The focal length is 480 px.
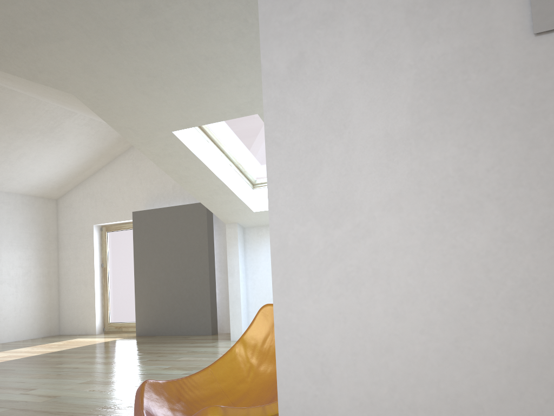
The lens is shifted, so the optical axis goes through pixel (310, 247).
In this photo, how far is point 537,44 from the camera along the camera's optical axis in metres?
0.61

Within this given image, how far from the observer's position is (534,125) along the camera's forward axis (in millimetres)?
611

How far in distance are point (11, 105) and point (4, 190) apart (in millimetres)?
2547

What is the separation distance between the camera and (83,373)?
4.87 metres

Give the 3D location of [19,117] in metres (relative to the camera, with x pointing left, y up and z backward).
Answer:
(4.39, 1.96, -7.25)

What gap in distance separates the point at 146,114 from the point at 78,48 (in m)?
0.90

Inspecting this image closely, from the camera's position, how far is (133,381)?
14.1 feet

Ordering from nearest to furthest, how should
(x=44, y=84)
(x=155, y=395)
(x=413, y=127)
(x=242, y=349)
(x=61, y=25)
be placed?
(x=413, y=127) < (x=155, y=395) < (x=242, y=349) < (x=61, y=25) < (x=44, y=84)

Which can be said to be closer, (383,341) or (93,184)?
(383,341)

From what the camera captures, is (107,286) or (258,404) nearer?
(258,404)

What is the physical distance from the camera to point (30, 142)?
7882 millimetres

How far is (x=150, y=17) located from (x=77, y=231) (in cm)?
697

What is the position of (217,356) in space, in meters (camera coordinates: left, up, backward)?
(1.07, -1.25, -5.52)

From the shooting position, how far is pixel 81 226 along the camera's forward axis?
9.64 metres

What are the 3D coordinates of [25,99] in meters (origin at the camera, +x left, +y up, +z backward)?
(4.12, 2.15, -6.96)

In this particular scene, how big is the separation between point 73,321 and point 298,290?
10153mm

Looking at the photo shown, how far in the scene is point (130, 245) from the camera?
370 inches

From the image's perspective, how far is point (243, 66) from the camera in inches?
165

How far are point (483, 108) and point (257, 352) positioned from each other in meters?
1.51

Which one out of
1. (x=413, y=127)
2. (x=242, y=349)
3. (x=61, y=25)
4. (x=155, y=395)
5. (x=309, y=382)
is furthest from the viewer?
(x=61, y=25)

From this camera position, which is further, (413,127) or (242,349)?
(242,349)

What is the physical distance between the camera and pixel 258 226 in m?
7.11

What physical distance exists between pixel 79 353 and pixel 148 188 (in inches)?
142
